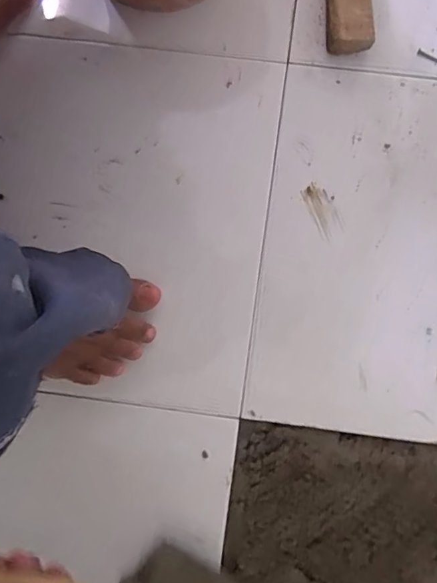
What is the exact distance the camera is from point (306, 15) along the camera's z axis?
0.517 meters

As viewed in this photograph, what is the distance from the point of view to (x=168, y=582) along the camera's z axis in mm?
487

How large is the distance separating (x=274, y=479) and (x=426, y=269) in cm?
26.1

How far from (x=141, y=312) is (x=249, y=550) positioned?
9.82 inches

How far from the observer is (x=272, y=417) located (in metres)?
0.509

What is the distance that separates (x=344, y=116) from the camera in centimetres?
50.3

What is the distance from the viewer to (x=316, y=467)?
0.505 m

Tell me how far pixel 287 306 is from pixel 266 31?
1.085 ft

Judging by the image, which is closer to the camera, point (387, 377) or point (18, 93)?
point (387, 377)

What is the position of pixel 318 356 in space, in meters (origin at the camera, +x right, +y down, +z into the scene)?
(0.108, 0.063, 0.511)

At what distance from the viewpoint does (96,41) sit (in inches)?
21.73

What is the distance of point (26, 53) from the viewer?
0.563 meters

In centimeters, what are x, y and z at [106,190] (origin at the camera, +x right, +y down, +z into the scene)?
(-12.7, -12.0, 54.8)

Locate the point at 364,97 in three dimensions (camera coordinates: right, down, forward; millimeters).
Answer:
(172, -228, 502)

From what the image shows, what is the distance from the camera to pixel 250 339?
1.704 feet

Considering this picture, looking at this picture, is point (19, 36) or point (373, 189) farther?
point (19, 36)

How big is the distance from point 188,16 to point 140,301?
349 mm

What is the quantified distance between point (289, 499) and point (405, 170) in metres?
0.359

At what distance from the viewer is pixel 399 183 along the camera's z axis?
0.497 metres

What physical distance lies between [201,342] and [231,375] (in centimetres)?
4.6
